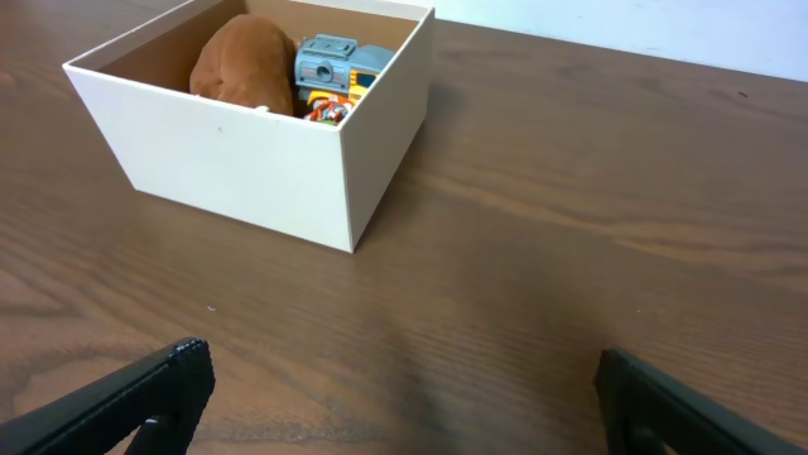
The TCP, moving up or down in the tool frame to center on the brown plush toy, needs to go 49 millimeters up.
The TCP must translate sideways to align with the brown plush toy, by 121 millimeters to the left.
